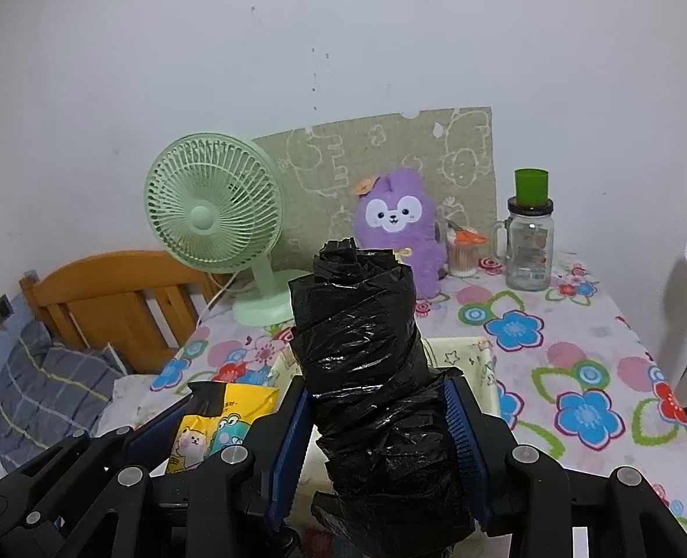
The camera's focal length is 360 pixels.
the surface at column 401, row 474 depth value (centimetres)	9.1
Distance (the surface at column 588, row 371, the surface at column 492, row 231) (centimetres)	34.9
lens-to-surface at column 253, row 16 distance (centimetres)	50.8
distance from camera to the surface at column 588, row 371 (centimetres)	33.6
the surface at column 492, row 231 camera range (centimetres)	62.3
